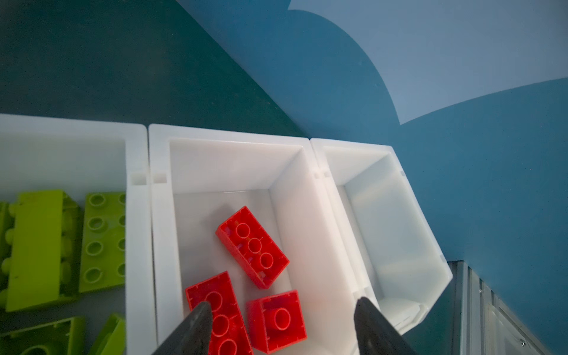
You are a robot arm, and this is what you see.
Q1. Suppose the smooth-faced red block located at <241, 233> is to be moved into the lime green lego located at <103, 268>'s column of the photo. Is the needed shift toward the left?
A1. yes

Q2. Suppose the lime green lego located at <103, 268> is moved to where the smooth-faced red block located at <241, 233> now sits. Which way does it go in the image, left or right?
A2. right

